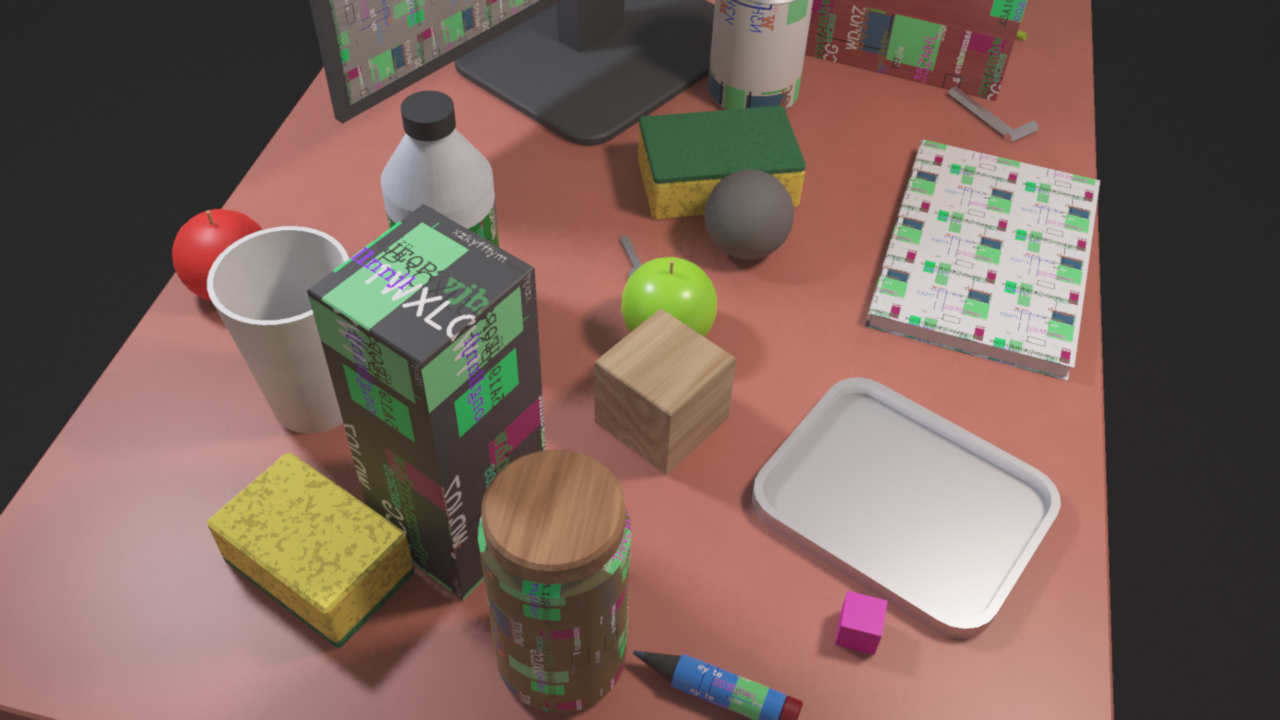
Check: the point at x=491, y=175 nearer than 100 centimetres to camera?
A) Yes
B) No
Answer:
A
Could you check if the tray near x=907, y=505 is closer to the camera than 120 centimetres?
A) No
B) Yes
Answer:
B
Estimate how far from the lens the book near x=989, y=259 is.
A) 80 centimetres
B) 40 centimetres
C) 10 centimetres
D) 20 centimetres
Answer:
A
